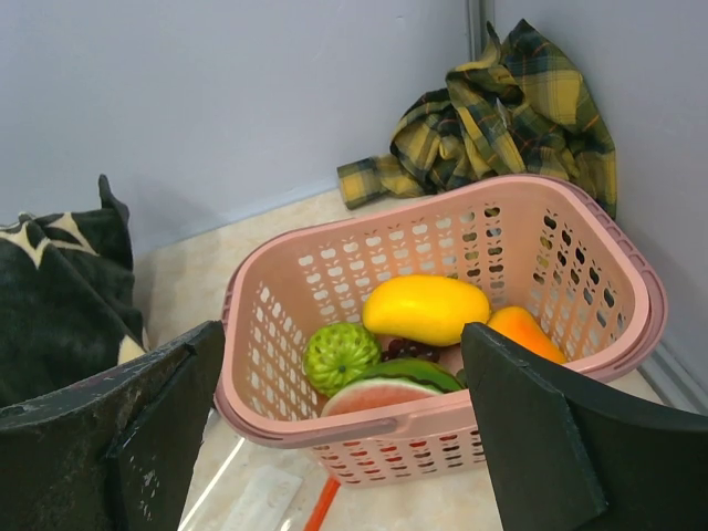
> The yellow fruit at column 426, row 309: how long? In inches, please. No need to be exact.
about 4 inches
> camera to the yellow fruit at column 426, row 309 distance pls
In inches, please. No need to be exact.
about 16 inches
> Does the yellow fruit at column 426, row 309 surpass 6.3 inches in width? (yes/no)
no
